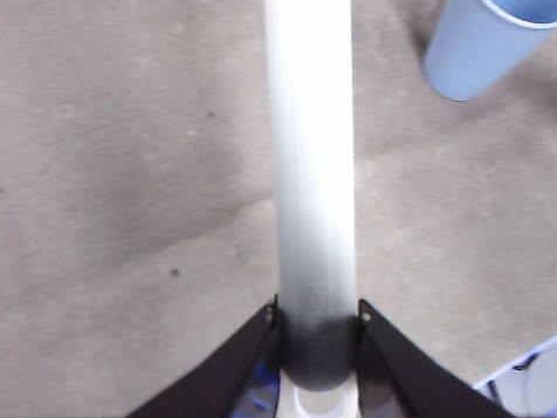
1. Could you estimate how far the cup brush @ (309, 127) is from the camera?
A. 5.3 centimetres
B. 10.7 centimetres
B
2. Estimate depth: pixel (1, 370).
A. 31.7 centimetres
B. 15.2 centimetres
A
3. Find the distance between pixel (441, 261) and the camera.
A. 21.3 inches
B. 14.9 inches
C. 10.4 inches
B
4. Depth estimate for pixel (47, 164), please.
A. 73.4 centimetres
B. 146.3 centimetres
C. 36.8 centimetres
C
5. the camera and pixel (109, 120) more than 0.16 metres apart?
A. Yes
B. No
A
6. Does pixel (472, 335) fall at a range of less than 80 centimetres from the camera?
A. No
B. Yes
B
